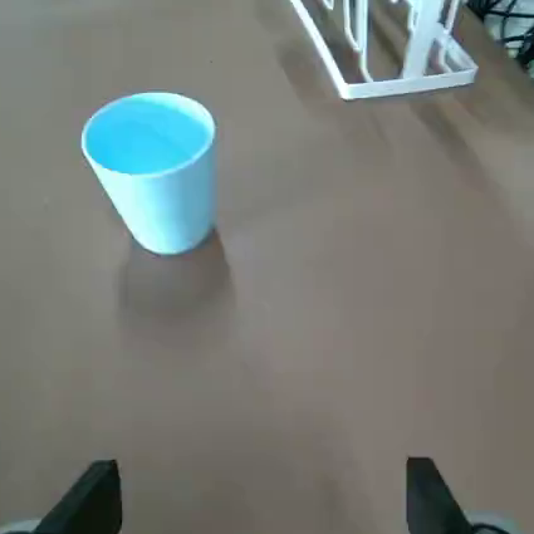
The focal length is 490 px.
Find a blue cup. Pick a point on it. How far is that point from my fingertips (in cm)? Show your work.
Where the fingertips would meet: at (267, 461), depth ~ 15.6 cm
Blue cup: at (148, 143), depth ~ 31.7 cm
Ahead = object depth - fingertip depth = 31.7 - 15.6 = 16.1 cm
Right of the fingertips ~ -8.6 cm
Down from the fingertips ~ -15.1 cm
Straight-line distance = sqrt(ahead**2 + right**2 + down**2) = sqrt(16.1**2 + (-8.6)**2 + (-15.1)**2) = 23.7 cm
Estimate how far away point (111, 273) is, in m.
0.33
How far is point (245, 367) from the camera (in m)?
0.29
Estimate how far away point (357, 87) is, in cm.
42.9
